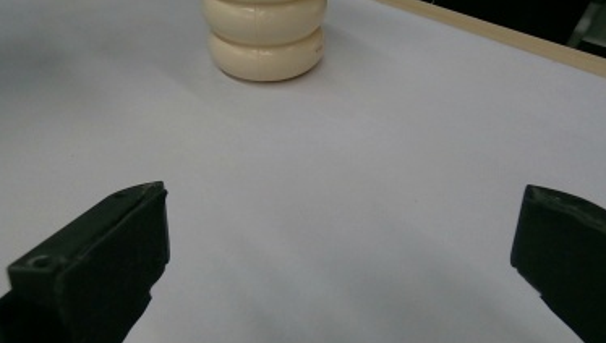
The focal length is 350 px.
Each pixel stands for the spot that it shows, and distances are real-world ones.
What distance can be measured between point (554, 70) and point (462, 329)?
28.0 cm

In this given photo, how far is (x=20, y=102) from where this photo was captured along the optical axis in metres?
0.279

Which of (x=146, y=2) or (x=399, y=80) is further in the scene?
(x=146, y=2)

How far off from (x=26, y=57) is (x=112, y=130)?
0.161m

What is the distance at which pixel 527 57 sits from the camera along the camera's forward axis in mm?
336

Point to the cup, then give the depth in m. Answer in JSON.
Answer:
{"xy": [264, 25], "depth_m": 0.255}

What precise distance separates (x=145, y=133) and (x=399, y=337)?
0.687 feet

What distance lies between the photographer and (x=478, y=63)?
0.325 m

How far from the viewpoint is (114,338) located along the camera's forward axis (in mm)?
67

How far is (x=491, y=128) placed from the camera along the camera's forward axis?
0.259 m

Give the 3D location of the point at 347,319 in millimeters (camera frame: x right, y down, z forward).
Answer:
(20, 68, 162)

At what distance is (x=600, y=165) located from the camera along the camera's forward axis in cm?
23.2

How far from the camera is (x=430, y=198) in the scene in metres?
0.212

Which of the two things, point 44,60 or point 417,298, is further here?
point 44,60

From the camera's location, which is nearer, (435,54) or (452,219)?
(452,219)

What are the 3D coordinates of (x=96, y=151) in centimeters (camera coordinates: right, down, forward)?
(-14.1, -1.4, 24.0)

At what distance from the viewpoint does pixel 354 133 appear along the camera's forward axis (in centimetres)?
25.4

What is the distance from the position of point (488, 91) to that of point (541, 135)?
0.197ft
